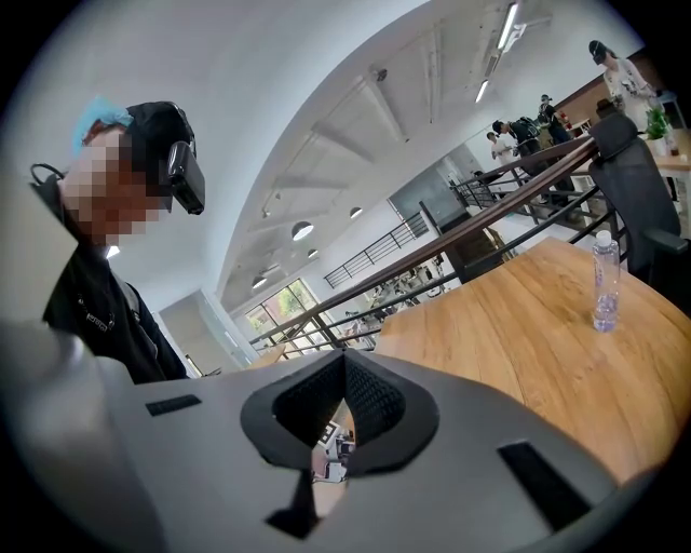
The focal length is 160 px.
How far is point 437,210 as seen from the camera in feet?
17.02

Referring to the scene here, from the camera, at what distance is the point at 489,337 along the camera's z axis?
0.39 meters

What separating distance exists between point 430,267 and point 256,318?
6.67m

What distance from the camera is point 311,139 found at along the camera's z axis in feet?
8.91

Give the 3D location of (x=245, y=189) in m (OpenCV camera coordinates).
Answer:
(-0.799, -0.649, 1.095)

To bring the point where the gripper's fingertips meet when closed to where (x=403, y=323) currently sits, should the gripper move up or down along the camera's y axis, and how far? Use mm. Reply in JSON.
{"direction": "down", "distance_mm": 211}

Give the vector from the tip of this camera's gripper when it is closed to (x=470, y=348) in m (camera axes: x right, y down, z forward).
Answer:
(0.398, 0.190, 0.310)

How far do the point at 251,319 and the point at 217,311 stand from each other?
11.339ft

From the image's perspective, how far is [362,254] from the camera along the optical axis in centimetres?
669.6

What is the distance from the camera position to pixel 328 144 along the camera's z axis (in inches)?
121.21

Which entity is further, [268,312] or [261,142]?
[268,312]

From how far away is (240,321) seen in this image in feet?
16.19

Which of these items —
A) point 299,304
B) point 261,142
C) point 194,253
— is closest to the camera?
point 261,142

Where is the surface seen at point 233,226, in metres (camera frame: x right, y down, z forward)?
(-1.068, -0.429, 1.341)

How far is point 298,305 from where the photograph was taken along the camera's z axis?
21.579 feet

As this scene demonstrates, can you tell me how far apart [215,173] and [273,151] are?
0.93 meters

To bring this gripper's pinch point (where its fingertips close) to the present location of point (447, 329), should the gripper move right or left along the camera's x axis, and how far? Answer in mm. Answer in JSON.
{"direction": "right", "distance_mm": 397}

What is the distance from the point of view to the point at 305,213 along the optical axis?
5.00 metres

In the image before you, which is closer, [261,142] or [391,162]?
[261,142]

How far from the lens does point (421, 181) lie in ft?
16.62

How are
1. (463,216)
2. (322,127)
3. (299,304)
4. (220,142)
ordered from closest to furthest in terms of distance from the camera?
(220,142) → (322,127) → (463,216) → (299,304)

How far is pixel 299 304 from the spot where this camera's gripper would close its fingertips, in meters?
6.93

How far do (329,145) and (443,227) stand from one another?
14.451ft

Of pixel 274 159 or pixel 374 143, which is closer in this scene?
pixel 274 159

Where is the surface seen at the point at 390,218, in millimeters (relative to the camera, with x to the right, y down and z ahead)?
(1625, -1965, 5807)

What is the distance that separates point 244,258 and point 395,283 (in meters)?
6.21

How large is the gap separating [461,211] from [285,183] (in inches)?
221.75
